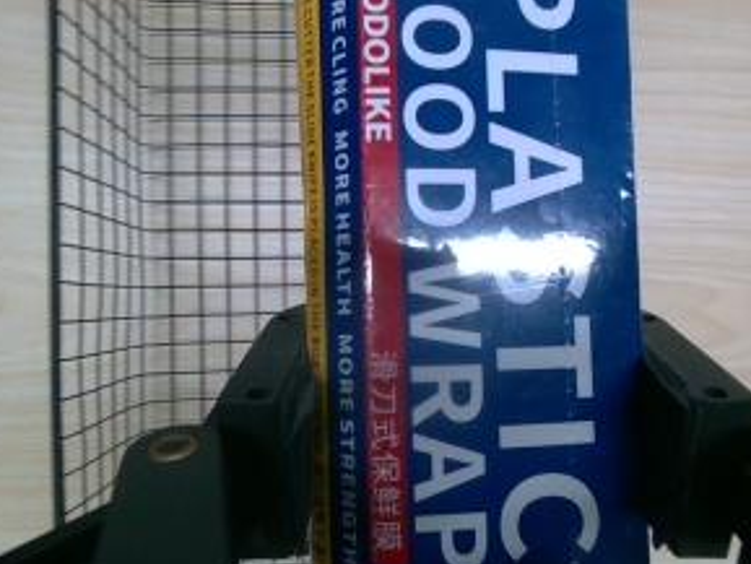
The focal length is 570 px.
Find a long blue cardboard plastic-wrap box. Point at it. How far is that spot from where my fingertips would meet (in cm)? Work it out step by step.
Where the fingertips would meet: pixel (456, 347), depth ≈ 11.4 cm
Long blue cardboard plastic-wrap box: pixel (466, 141), depth ≈ 7.5 cm
Ahead = object depth - fingertip depth = 7.5 - 11.4 = -3.9 cm
Right of the fingertips ≈ -0.2 cm
Down from the fingertips ≈ -3.0 cm
Total distance = sqrt(ahead^2 + right^2 + down^2) = sqrt((-3.9)^2 + (-0.2)^2 + (-3.0)^2) = 4.9 cm
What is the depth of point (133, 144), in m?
0.25
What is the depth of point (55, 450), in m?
0.18
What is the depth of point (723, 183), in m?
0.28
